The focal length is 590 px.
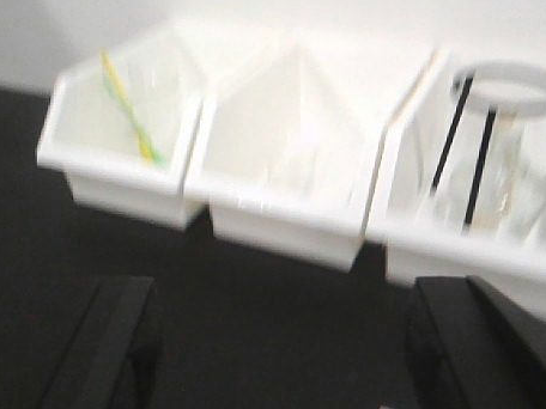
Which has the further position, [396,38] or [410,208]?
[396,38]

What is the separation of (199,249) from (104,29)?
37.4 cm

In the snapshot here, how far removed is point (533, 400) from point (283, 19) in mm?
601

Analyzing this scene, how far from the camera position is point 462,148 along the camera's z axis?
525 millimetres

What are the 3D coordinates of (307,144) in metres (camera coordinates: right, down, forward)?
(0.039, -0.068, 0.665)

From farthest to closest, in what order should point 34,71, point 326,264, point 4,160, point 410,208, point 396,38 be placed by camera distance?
1. point 34,71
2. point 4,160
3. point 396,38
4. point 410,208
5. point 326,264

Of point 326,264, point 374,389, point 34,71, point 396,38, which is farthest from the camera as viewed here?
point 34,71

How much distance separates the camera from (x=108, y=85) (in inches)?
23.15

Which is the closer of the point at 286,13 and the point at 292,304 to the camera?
the point at 292,304

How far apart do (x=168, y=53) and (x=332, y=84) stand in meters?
0.192

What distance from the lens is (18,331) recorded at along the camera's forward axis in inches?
17.62

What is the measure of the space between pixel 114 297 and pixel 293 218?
359 millimetres

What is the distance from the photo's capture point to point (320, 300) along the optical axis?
0.461m

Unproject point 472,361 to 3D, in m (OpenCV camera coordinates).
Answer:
(0.029, 0.023, 0.088)

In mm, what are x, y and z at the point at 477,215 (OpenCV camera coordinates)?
(160, 9, 467)

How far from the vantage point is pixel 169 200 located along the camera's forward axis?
1.745ft

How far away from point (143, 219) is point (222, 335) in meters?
0.173

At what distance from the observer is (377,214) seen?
1.427 ft

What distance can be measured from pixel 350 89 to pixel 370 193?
21.8 cm

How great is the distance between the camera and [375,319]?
17.42 inches

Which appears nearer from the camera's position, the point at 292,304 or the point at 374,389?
the point at 374,389

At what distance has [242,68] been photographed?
2.185 feet

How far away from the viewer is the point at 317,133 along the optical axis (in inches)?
26.25
